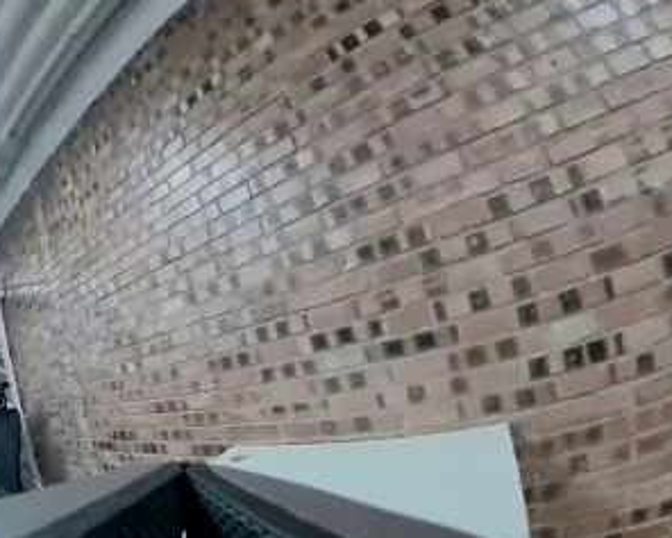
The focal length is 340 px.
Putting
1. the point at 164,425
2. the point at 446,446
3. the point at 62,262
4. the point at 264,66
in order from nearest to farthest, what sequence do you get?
the point at 446,446 → the point at 264,66 → the point at 164,425 → the point at 62,262

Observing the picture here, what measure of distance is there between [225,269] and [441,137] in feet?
2.28

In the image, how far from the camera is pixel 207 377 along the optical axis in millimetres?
1059

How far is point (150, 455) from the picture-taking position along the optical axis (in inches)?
45.15

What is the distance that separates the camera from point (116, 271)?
1204 millimetres

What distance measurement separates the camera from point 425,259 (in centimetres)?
86.6

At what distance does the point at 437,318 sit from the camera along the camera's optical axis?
85.7cm

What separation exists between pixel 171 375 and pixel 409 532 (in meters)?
1.24

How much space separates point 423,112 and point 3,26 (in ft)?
5.03

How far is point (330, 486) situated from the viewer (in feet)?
2.28

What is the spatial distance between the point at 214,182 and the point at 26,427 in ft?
7.45

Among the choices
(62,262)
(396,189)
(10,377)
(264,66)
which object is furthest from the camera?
(10,377)

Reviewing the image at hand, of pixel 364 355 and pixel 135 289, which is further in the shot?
pixel 135 289

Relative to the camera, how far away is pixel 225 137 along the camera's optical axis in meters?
1.03

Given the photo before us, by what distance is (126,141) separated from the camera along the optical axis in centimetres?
118.5

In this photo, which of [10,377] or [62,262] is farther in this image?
[10,377]

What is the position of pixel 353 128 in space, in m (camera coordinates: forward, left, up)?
(0.913, -0.058, 0.363)

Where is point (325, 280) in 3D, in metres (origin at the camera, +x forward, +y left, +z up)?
(0.940, 0.026, -0.030)

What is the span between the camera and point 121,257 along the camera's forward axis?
1.20m

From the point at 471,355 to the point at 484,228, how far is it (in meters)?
0.28

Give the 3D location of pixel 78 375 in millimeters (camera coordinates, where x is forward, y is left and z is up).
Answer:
(1305, 1234, -536)

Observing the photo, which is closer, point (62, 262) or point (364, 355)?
point (364, 355)

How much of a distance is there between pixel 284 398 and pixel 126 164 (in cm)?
109.2
